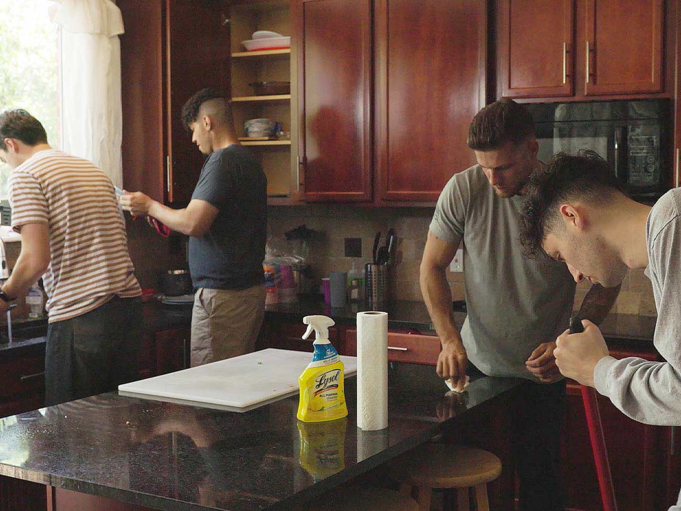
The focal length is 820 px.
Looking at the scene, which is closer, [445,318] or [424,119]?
[445,318]

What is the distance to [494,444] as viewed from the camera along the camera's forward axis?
224 centimetres

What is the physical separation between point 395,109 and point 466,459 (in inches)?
79.9

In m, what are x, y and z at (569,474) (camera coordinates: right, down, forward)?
(0.90, 0.87, 3.23)

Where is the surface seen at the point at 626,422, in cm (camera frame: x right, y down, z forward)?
(109, 64, 312)

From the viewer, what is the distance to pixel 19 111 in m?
2.89

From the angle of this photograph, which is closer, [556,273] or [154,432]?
[154,432]

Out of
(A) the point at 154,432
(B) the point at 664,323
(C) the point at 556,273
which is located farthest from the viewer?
(C) the point at 556,273

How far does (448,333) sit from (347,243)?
197 centimetres

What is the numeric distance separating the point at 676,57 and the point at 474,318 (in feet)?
5.00

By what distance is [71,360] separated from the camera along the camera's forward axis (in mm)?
2818

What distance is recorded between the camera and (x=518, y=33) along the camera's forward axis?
11.3 ft

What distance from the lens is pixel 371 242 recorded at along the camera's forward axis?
13.9ft

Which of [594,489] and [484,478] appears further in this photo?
[594,489]

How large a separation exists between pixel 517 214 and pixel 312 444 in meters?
1.08

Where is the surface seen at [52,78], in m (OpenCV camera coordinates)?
(-1.39, -0.85, 3.95)

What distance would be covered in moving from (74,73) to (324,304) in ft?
5.22

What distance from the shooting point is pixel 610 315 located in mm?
3593

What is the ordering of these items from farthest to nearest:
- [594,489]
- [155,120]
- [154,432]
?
[155,120]
[594,489]
[154,432]

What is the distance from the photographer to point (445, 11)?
11.8 feet

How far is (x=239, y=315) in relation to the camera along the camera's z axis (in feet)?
10.4

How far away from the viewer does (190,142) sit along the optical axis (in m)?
4.03

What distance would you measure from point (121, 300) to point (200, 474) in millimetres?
1586
